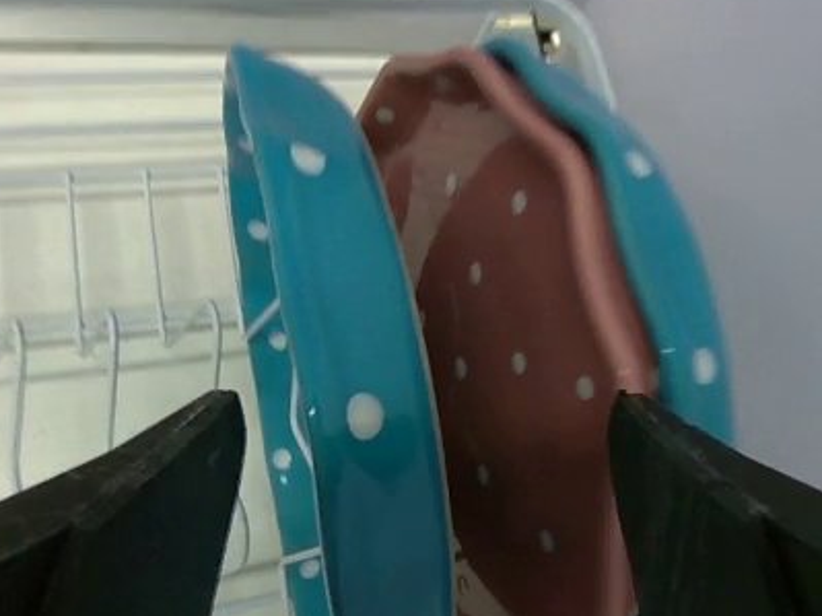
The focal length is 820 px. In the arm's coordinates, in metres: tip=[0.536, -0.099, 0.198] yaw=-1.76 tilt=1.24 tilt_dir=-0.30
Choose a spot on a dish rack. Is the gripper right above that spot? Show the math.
Dish rack: pixel (19, 279)
Spot straight below the gripper: (421, 409)
Error right in the image ≈ -0.107 m
Error up in the image ≈ 0.086 m
Image right, in the arm's axes = (cos(yaw), sin(yaw)) = (cos(-1.76), sin(-1.76)) = (-0.188, -0.982)
Image up, in the arm's axes = (-sin(yaw), cos(yaw)) = (0.982, -0.188)
Move = error right · image right + error up · image up = -0.107 · (-0.188, -0.982) + 0.086 · (0.982, -0.188) = (0.105, 0.089) m
Goal = tip + move = (0.536, -0.099) + (0.105, 0.089) = (0.641, -0.010) m
Distance to move = √(0.105² + 0.089²) = 0.138 m
Lined up (within 0.02 m)? 0.138 ≥ 0.02, so no
